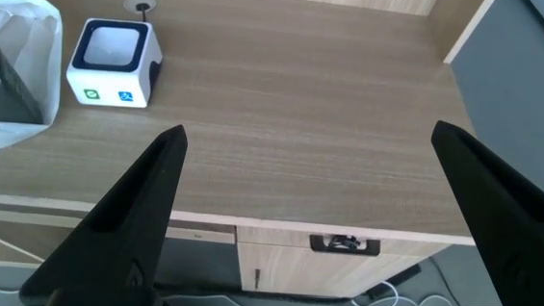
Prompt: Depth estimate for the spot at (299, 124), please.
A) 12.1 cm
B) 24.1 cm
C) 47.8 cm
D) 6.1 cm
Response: C)

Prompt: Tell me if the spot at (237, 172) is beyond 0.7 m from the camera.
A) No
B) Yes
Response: A)

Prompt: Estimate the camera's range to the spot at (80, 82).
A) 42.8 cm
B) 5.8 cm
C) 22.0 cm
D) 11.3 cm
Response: A)

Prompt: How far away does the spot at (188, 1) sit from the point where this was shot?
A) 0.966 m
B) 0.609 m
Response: B)

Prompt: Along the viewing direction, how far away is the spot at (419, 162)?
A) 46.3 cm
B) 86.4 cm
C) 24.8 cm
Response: A)

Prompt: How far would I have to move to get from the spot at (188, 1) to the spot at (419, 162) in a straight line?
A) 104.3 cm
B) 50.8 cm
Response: B)

